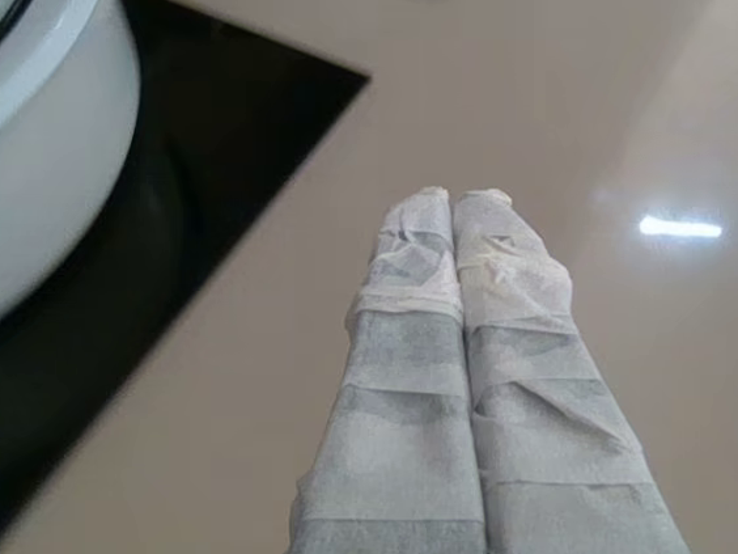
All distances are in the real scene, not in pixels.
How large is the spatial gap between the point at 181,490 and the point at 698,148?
1.102ft

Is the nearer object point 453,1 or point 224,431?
point 224,431

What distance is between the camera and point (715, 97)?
1.651ft

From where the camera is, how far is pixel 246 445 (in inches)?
14.59

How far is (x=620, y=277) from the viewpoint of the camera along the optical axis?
43.4cm

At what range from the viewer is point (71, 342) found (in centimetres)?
39.7

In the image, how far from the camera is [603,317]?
1.369 ft

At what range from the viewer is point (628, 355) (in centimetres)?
40.4

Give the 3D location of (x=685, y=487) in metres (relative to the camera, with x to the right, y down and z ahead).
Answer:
(0.136, 0.091, 0.365)

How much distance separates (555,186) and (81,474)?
0.28 meters

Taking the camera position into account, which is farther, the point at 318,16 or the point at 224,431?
the point at 318,16

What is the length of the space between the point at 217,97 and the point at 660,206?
0.833 ft

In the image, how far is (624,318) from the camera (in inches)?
16.44

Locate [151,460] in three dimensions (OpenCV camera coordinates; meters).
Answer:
(-0.093, 0.078, 0.366)

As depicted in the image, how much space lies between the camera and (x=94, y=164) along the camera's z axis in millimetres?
418

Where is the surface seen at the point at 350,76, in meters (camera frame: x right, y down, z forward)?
(-0.011, -0.117, 0.499)

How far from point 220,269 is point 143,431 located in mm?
91

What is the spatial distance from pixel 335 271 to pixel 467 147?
0.372ft

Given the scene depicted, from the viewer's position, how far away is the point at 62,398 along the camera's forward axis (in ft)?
1.25

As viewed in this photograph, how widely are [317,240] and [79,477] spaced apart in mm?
160
